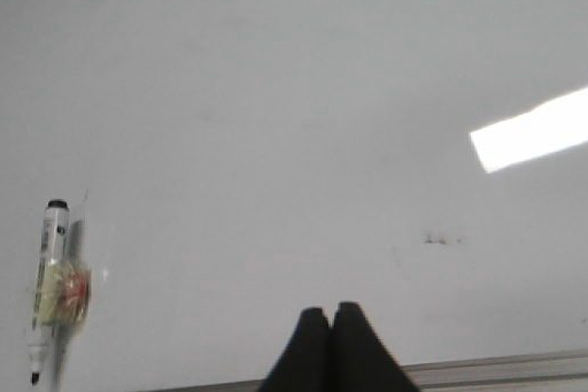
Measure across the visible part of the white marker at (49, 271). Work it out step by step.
Actual size ~ 12.9 cm
Opposite edges: (36, 383), (58, 201)
Apparent size = sqrt((58 - 36)**2 + (383 - 201)**2) = 183 px
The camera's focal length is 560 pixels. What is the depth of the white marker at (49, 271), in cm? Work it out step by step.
Depth = focal length * actual size / apparent size = 560 * 12.9 / 183 = 39.5 cm
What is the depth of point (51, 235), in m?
0.41
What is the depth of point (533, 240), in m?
0.26
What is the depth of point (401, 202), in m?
0.30
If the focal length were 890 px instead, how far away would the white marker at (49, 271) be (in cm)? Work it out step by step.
Depth = focal length * actual size / apparent size = 890 * 12.9 / 183 = 62.7 cm
